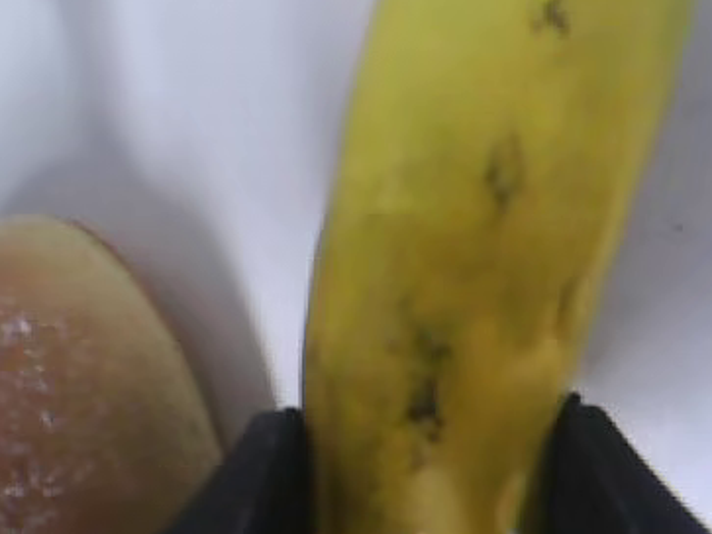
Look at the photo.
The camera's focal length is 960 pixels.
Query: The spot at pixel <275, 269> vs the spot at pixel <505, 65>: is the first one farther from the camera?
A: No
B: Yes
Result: B
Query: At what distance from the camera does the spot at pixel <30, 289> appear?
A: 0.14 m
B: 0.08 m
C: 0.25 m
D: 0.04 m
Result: A
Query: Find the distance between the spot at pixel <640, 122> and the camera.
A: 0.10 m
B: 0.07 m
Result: A
